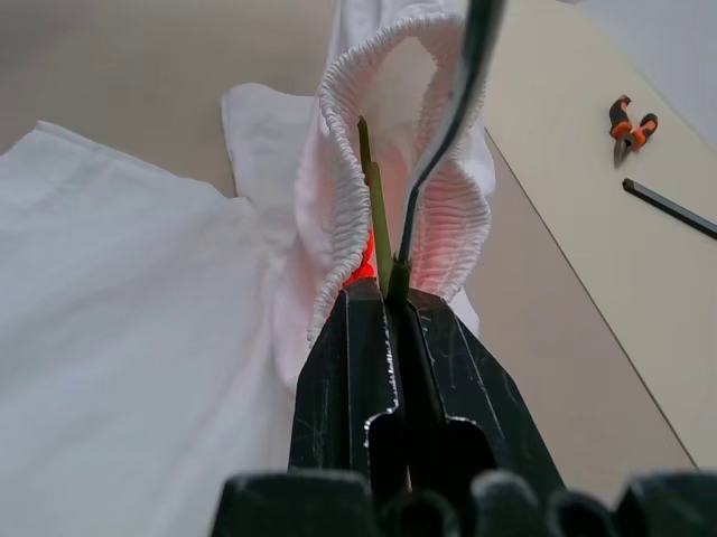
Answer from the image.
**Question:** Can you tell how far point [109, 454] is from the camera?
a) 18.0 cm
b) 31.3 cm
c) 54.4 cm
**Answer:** a

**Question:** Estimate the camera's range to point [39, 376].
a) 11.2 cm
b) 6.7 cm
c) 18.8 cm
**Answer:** c

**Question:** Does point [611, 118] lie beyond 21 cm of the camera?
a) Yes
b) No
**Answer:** a

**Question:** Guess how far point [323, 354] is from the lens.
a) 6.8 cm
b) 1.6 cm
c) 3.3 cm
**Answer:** a

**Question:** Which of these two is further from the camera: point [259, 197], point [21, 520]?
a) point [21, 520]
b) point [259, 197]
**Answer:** b

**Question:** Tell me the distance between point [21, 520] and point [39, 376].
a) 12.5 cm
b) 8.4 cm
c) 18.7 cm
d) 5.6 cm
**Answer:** d

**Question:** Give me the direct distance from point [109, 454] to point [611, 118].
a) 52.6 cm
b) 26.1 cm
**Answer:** a

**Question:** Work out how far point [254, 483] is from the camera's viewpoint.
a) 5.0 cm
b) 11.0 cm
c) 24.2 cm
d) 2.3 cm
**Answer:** a

